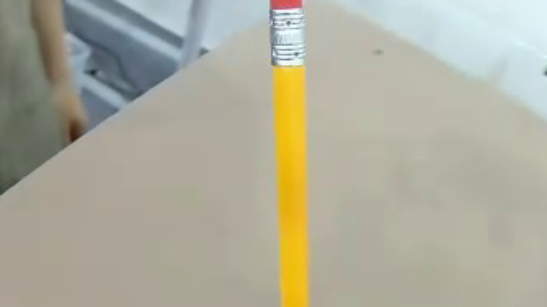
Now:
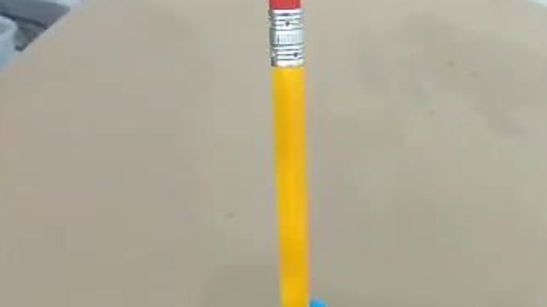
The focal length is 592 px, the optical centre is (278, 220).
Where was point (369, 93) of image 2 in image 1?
[397, 191]
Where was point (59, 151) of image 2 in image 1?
[149, 194]
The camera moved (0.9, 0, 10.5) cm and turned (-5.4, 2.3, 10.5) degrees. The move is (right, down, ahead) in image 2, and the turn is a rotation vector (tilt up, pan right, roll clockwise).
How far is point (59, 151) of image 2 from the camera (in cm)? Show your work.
Match in image 1: (149, 194)
Lens distortion: too large to triangulate
Depth ~ 34.6 cm
